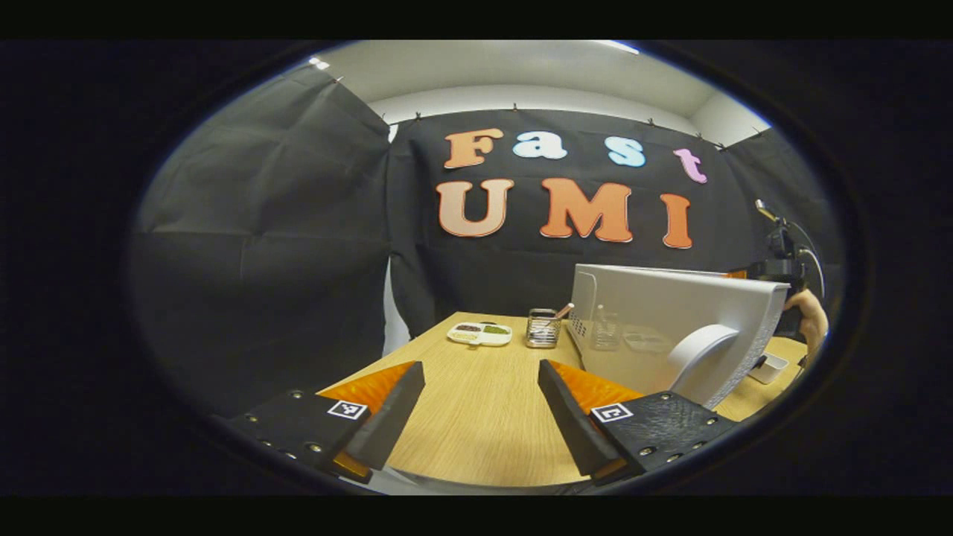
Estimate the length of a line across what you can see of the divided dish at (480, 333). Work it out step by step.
Actual size: about 17.4 cm
Opposite edges: (447, 333), (512, 335)
Apparent size = sqrt((512 - 447)^2 + (335 - 333)^2) = 65 px
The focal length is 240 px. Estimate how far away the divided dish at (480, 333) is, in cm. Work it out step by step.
Depth = focal length * actual size / apparent size = 240 * 17.4 / 65 = 64.2 cm
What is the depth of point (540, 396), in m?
0.329
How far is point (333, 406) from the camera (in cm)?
7.4
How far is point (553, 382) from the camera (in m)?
0.120
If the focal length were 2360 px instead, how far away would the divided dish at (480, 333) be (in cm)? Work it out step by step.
Depth = focal length * actual size / apparent size = 2360 * 17.4 / 65 = 631.8 cm
